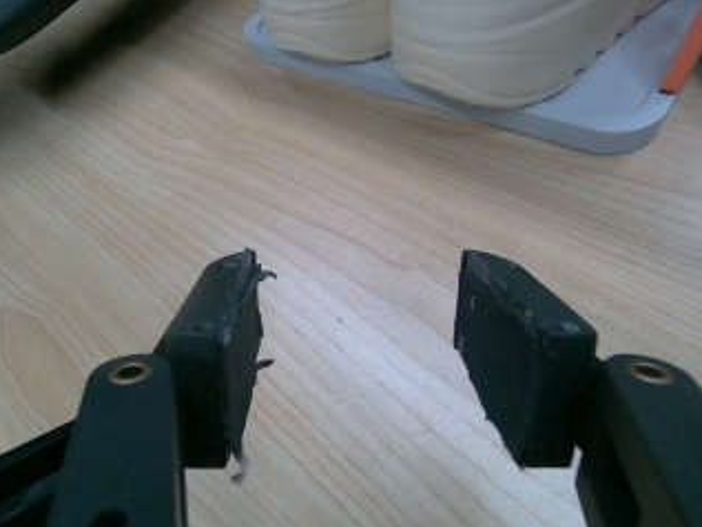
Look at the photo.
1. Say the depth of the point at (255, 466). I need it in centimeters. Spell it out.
Sixteen centimetres.
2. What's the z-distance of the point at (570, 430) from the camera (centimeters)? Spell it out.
Eight centimetres.
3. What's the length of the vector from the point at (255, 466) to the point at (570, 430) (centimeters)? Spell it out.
Twelve centimetres.
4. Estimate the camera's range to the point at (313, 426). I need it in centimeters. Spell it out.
Seventeen centimetres.
